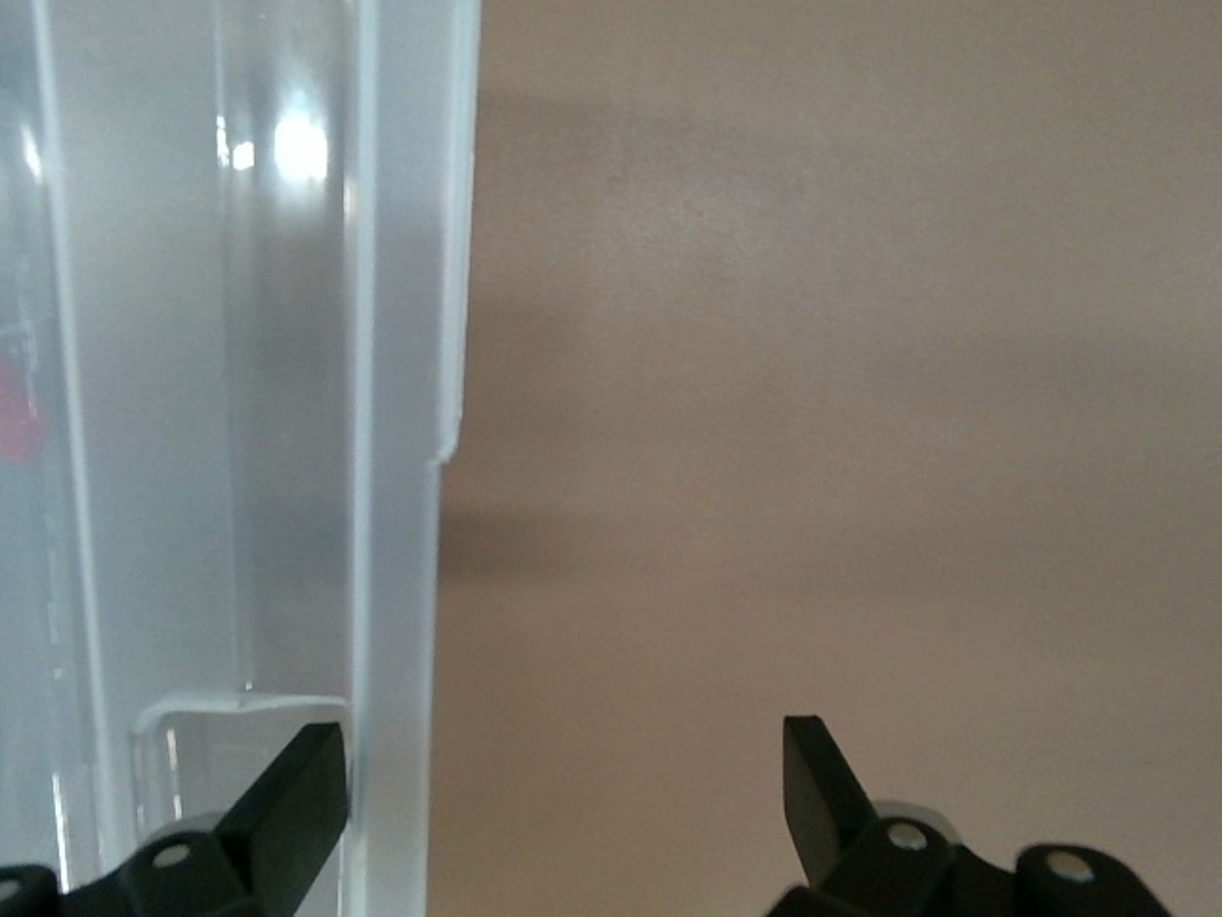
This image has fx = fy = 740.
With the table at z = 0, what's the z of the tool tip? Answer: 15.3cm
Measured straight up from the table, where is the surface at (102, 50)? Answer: 2.3cm
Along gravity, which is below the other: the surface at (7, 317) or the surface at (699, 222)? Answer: The surface at (699, 222)
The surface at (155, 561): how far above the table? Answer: 3.6cm
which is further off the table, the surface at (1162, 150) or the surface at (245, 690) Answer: The surface at (245, 690)
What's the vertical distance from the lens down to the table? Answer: 29.6cm
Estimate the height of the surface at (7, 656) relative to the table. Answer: 2.3cm
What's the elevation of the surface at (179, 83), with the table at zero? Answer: 2.4cm
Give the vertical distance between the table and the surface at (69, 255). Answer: 2.6cm
